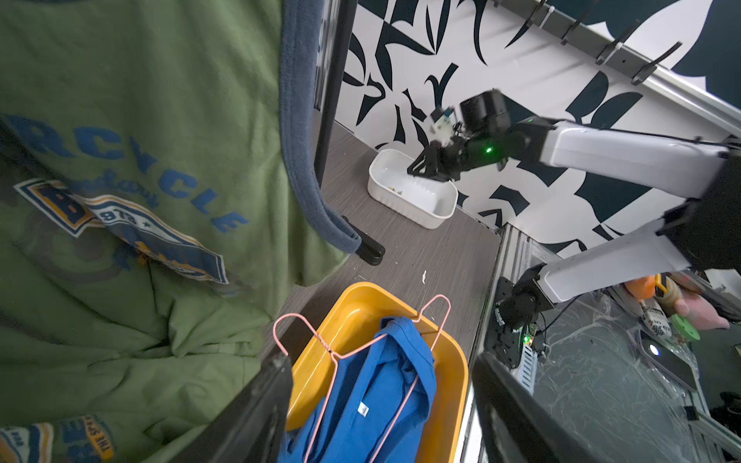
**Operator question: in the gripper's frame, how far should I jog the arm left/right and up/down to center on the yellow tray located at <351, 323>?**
In the end effector's frame, pointing the fingers straight at the yellow tray located at <351, 323> calls for a shift of 1.9 in to the left and 11.4 in down.

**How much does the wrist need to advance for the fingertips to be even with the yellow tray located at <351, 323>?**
The gripper's remaining advance to be level with the yellow tray located at <351, 323> is 11.5 in.

